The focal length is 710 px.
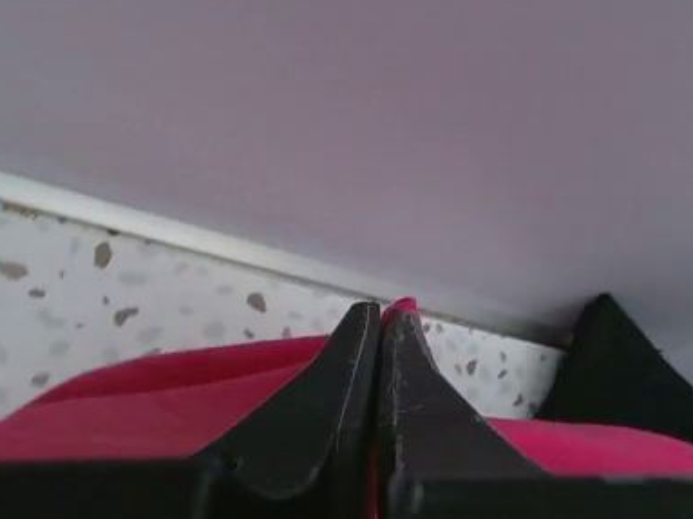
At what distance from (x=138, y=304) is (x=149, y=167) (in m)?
0.11

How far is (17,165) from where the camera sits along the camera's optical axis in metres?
0.50

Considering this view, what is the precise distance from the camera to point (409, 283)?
696 millimetres

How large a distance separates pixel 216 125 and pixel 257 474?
40.2 cm

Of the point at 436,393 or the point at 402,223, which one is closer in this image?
the point at 436,393

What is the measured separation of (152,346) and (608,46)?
38.0 cm

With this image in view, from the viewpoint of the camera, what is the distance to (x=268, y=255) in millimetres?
619

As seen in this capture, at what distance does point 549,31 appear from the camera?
1.199ft

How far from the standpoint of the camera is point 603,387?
0.75m

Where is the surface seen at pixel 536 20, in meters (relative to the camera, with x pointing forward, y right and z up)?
(0.358, 0.101, 0.127)

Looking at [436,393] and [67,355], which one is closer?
[436,393]

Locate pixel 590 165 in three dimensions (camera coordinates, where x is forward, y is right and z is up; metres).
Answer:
(0.494, 0.177, 0.068)

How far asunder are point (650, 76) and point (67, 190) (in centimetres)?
40.8

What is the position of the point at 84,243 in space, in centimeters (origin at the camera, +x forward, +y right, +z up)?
(53.6, -19.0, 1.3)

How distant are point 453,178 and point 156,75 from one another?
8.60 inches

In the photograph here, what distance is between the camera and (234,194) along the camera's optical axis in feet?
1.75

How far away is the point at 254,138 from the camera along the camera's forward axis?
0.47 m

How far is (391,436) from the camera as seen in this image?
8.2 cm

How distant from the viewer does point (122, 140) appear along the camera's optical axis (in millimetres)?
468

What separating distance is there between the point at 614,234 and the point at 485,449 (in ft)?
1.87

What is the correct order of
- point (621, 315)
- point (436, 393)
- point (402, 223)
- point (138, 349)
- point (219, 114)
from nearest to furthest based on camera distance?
point (436, 393), point (219, 114), point (138, 349), point (402, 223), point (621, 315)

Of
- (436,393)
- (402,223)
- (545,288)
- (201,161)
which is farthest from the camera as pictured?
(545,288)
